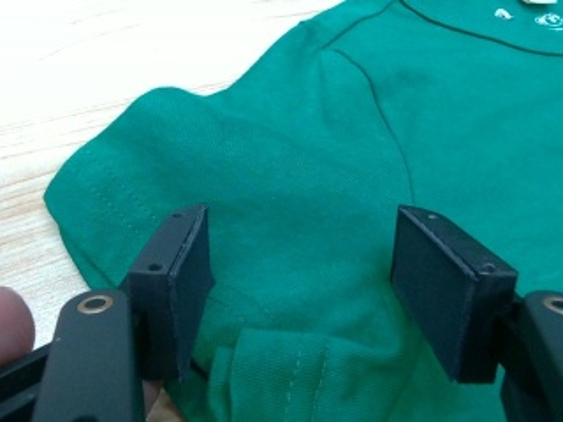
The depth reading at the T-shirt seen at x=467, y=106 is 5.6 in.
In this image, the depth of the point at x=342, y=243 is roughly 4.0 in.
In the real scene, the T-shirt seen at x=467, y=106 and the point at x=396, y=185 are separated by 2.1 in, point to point.
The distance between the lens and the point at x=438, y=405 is 3.2 in.
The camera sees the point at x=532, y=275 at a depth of 3.9 in.
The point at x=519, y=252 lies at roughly 4.0 in from the camera.
